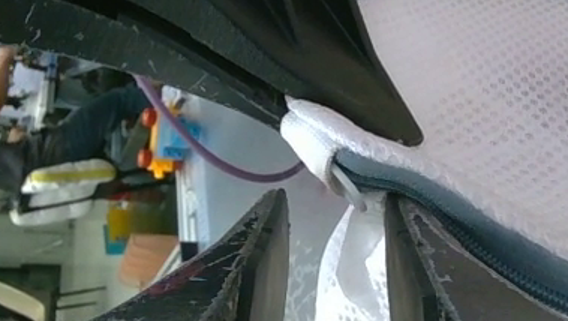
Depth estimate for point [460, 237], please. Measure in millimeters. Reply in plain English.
The z-distance from the camera to point [460, 237] is 147 mm.
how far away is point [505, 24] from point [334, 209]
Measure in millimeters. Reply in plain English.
The 3D distance between point [334, 209] and point [505, 24] comes to 387 mm.
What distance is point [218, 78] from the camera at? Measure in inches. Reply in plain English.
Looking through the camera, point [218, 78] is about 6.3 in away.
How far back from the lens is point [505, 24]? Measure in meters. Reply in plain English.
Measured from the camera, point [505, 24] is 0.205 m away.
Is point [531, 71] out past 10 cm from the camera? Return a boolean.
True
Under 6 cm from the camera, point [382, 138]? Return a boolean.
False
